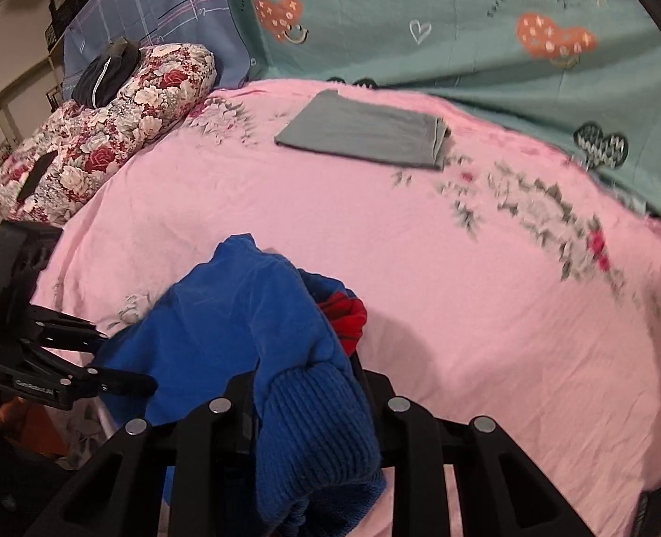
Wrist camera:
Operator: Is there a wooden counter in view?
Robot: Nope.
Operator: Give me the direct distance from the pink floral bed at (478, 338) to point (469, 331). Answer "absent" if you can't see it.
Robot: 1.1 cm.
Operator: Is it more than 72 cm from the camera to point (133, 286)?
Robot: Nope.
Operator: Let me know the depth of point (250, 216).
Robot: 35.5 cm.
